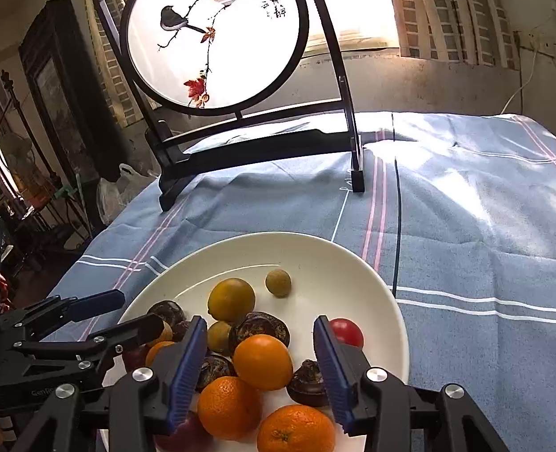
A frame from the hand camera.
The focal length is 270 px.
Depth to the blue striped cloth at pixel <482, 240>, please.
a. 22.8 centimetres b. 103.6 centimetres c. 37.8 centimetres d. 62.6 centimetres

a

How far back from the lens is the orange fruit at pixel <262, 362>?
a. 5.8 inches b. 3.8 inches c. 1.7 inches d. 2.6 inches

a

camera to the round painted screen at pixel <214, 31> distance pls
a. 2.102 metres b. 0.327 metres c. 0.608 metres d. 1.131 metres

b

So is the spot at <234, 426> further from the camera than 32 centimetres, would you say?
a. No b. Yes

a

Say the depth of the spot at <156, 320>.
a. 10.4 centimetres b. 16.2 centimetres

b

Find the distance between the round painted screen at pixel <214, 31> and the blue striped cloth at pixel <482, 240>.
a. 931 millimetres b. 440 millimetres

b

